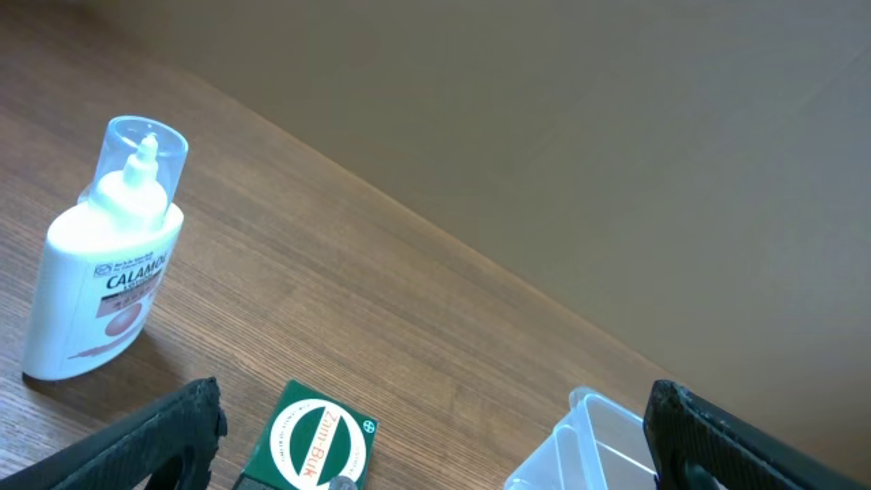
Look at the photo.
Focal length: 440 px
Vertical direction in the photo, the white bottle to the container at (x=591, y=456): down.
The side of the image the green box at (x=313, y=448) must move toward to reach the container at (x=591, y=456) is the right.
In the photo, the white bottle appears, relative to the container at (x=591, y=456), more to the left.
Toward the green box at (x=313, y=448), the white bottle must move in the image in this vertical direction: down.
